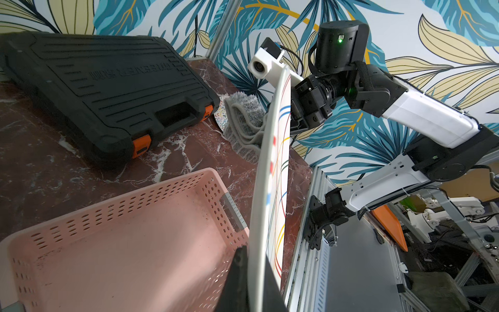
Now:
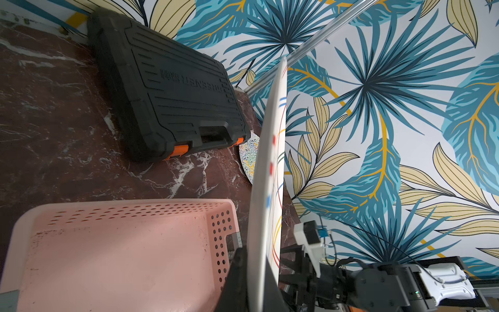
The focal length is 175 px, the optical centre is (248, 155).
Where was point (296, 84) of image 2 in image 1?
[253, 22]
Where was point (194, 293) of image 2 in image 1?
[206, 255]
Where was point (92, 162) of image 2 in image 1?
[64, 185]
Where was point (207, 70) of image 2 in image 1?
[146, 52]
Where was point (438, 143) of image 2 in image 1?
[421, 16]
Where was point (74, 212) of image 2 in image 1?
[52, 230]
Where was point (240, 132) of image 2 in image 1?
[205, 101]
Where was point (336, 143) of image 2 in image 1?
hidden
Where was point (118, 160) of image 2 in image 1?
[89, 174]
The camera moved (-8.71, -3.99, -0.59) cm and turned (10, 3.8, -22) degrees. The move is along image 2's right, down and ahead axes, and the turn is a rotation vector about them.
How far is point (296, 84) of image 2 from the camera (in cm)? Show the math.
Same point in image 1: (253, 22)
Lens distortion: small, but non-square pixels can throw off triangulation
Depth ≈ 81.5 cm
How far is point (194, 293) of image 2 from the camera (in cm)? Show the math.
Same point in image 1: (206, 255)
Lens distortion: small, but non-square pixels can throw off triangulation
Depth ≈ 33.0 cm
